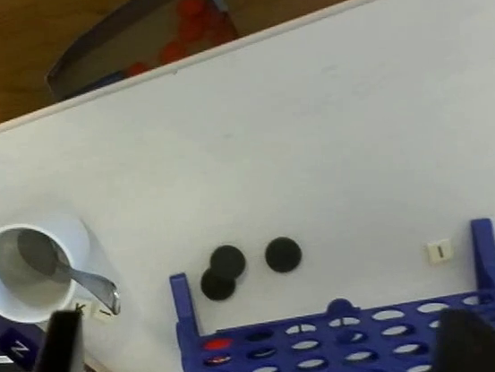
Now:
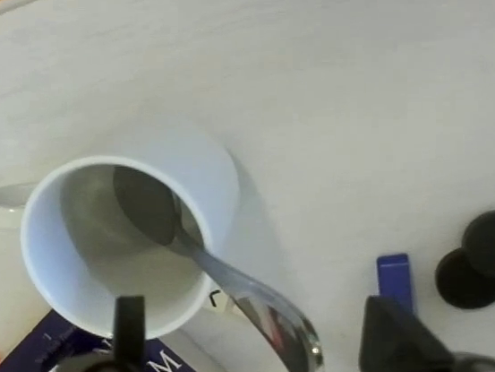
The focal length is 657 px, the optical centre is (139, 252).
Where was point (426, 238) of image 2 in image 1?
[192, 263]
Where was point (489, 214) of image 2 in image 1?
[221, 247]
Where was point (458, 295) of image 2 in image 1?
[213, 293]
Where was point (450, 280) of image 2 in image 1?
[208, 285]
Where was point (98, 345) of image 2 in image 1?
[14, 345]
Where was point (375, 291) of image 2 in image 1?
[171, 296]
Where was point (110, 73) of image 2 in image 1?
[12, 182]
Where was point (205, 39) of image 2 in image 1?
[64, 163]
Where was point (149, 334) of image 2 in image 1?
[44, 316]
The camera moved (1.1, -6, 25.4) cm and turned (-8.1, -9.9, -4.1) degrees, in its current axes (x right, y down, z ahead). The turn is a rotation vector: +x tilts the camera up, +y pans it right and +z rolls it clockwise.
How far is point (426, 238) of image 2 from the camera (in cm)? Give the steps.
In image 1: (192, 263)
Lens distortion: small
Without the rotation = (192, 263) rotated by (8.1, 9.9, 4.1) degrees = (312, 177)
Shift in x = 312 - 426 = -114 px
Pixels from centre = 312 - 139 = 173 px
Depth = (focal length * move right - pixels from centre * move ahead) / shift = (657 * 1.1 - 173 * 25.4) / (-114) = (722.7 - 4394.2) / (-114) = -3671.5 / (-114) = 32.2 cm
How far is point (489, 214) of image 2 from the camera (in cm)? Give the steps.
In image 1: (221, 247)
Lens distortion: small
Without the rotation = (221, 247) rotated by (8.1, 9.9, 4.1) degrees = (345, 162)
Shift in x = 345 - 489 = -144 px
Pixels from centre = 345 - 139 = 206 px
Depth = (focal length * move right - pixels from centre * move ahead) / shift = (657 * 1.1 - 206 * 25.4) / (-144) = (722.7 - 5232.4) / (-144) = -4509.7 / (-144) = 31.3 cm
